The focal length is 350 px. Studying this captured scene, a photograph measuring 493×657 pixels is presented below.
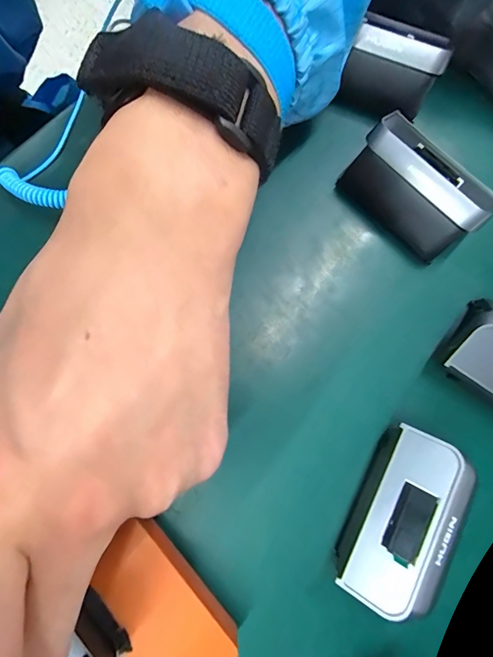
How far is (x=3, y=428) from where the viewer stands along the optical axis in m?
0.090

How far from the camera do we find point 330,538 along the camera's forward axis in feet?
0.551

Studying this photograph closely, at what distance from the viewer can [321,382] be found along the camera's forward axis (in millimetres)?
183

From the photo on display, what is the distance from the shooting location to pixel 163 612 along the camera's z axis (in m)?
0.145

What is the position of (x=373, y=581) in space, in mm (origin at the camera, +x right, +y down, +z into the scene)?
(53, 106, 146)

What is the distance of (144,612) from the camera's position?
14.5cm

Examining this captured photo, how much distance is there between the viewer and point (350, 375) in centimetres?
18.3

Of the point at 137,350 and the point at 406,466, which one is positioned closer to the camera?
the point at 137,350

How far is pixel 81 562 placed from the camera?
0.320ft

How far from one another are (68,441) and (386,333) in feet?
0.509

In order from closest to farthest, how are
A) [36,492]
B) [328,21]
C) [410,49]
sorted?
1. [36,492]
2. [328,21]
3. [410,49]

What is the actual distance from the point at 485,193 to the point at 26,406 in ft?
0.742

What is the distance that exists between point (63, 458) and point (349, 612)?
153 mm

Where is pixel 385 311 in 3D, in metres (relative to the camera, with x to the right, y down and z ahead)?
(0.075, -0.009, 0.187)

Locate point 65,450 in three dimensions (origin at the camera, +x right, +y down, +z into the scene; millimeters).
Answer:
(-48, 32, 92)

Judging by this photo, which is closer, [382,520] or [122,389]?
[122,389]

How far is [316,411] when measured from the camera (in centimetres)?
18.0

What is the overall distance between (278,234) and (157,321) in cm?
11.4

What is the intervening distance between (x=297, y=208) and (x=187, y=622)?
0.206 meters

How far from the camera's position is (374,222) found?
196mm

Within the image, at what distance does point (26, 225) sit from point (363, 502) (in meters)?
0.222

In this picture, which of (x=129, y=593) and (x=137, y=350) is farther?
(x=129, y=593)

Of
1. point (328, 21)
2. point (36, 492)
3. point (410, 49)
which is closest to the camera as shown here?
point (36, 492)
